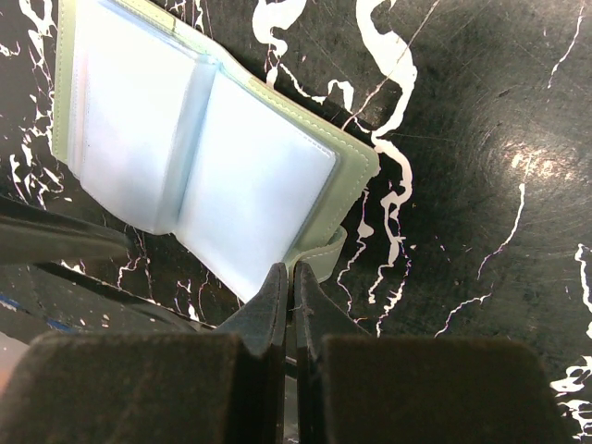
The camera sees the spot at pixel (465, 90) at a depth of 0.12 m.
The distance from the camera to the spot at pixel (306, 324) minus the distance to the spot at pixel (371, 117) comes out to -0.05 m.
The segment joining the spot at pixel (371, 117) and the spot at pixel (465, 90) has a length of 0.03 m.
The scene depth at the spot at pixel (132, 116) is 0.16 m.
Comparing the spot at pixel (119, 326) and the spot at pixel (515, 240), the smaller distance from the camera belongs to the spot at pixel (515, 240).
